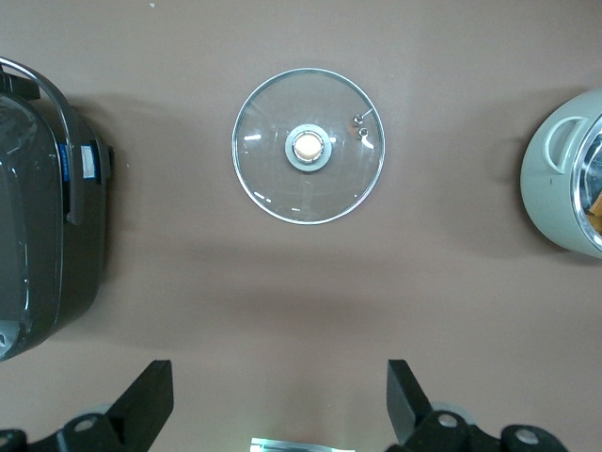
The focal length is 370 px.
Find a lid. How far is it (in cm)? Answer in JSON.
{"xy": [308, 137], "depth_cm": 51.7}
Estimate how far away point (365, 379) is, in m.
0.64
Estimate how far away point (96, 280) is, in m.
0.56
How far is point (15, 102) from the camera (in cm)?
42.1
